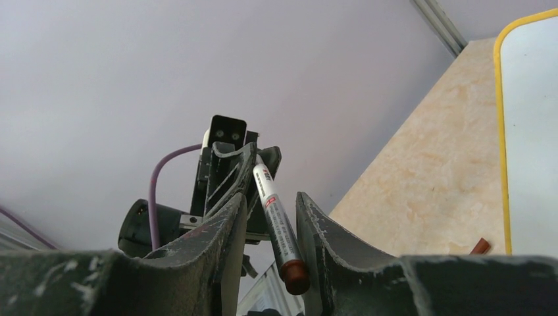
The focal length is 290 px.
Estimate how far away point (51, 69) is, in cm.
56.7
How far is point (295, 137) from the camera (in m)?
0.713
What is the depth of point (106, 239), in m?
0.671
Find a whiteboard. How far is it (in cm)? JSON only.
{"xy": [526, 49], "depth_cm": 24.7}
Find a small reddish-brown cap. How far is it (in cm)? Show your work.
Location: (295, 276)
Opposite edges: (288, 261), (304, 292)
Size in pixels = sqrt((304 - 288)**2 + (292 - 261)**2) = 35 px
Real size ~ 1.2 cm
Distance from the camera = focal length * real size / size in pixels = 290 * 1.2 / 35 = 9.9 cm
